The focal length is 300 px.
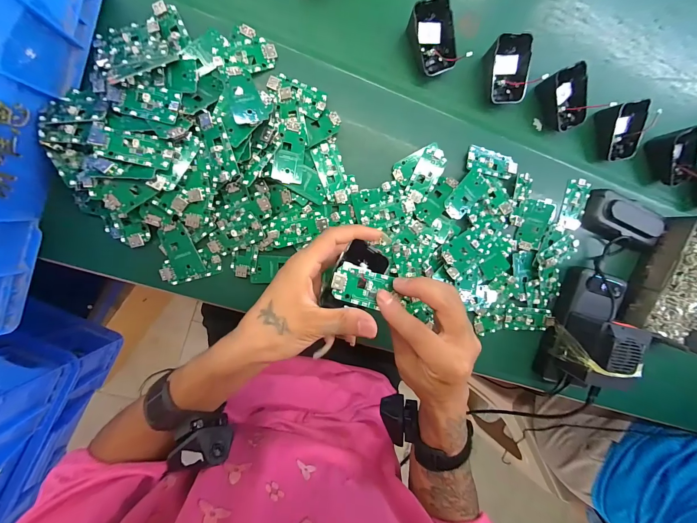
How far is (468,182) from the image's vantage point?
1.190ft

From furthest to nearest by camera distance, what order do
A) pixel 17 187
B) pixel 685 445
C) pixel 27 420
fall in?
1. pixel 685 445
2. pixel 27 420
3. pixel 17 187

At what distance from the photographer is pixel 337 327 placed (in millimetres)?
235

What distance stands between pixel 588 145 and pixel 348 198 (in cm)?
33.8

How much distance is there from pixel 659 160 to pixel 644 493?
0.534 m

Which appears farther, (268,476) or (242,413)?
(242,413)

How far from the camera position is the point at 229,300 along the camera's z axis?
350 millimetres

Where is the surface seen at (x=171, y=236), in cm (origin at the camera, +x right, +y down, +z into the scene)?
(-19.2, -2.8, 32.9)

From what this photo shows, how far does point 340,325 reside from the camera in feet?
0.767

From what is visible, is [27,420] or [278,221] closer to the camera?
[278,221]

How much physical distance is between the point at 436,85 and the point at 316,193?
0.201 metres

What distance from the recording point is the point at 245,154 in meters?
0.306

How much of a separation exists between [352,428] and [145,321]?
0.899 m

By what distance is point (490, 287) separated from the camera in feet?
1.269

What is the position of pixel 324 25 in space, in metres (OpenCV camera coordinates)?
(-0.028, -0.273, 0.351)

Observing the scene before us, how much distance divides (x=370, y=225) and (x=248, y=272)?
151 millimetres

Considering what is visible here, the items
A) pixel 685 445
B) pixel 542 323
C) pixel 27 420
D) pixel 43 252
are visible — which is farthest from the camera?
pixel 685 445

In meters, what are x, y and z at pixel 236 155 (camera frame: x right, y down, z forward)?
(-0.111, -0.105, 0.301)

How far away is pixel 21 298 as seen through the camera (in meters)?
0.316

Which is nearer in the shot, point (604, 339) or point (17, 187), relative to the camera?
point (17, 187)

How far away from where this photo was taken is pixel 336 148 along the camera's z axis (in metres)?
0.337

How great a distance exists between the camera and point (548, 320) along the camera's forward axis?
15.78 inches

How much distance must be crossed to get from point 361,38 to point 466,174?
203mm
